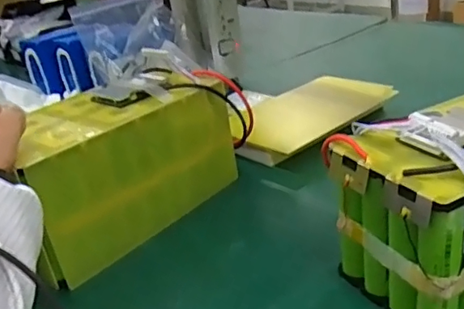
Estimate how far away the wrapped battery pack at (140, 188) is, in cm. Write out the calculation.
Endpoints: (17, 172), (238, 172)
Physical size ≈ 27.1 cm
Size in the image = 238 - 17 = 221 px
Focal length ≈ 540 px
Depth = focal length × physical size / size in the image = 540 × 27.1 / 221 = 66.2 cm
